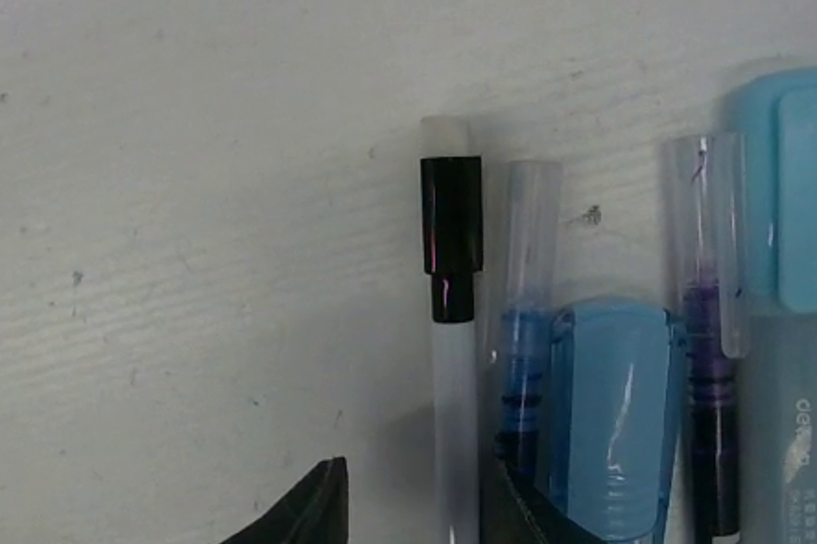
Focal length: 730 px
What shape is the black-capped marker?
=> It is a long, slim cylinder.
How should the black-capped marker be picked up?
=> Grip it gently across its narrow barrel, taking care not to knock the items beside it.
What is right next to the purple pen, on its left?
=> A blue rounded plastic item
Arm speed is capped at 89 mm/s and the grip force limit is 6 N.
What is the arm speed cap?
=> The arm speed cap is 89 mm/s.
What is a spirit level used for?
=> It is used to check whether a surface is level or upright.
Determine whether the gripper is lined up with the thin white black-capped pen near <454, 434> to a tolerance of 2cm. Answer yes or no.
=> yes
